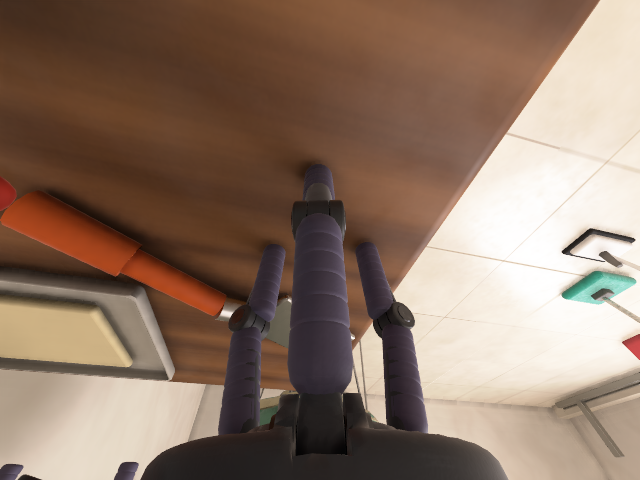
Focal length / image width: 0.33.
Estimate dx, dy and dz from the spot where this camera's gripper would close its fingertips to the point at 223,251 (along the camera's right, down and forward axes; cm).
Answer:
(-6.3, 0.7, 2.0)

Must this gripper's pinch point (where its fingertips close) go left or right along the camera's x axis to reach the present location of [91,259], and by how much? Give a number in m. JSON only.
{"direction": "left", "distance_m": 0.121}

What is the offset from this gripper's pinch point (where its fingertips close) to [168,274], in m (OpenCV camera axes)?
(-0.093, 0.021, 0.011)

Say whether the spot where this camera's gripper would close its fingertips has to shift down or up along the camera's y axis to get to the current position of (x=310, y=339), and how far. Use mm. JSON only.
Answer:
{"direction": "down", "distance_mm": 19}

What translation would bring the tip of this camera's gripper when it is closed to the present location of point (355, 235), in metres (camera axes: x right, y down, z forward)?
(0.022, -0.003, 0.012)

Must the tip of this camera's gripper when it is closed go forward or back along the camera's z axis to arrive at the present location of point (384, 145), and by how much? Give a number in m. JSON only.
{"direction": "back", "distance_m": 0.023}

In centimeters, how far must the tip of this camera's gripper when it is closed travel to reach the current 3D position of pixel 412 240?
6.0

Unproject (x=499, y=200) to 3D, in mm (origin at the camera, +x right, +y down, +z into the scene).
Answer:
(809, -178, 1060)

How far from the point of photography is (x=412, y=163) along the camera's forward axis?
116 millimetres

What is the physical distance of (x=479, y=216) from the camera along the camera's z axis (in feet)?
3.66

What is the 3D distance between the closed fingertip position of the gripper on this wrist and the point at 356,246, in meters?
0.03

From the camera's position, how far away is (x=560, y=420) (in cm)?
299.2

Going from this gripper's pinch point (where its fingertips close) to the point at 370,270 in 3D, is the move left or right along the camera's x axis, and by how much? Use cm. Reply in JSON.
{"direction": "right", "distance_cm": 2.8}

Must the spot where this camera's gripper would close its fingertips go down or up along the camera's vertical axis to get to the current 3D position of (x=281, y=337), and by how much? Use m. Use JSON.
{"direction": "down", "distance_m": 0.087}

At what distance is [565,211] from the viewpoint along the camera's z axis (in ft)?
3.61

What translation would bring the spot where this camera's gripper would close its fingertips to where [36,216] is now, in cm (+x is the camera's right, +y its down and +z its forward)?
(-13.5, -1.2, -2.0)

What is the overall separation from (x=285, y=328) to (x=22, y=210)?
16.9 centimetres

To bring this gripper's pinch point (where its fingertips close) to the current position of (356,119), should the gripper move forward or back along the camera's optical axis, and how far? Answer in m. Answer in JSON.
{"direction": "back", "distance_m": 0.030}
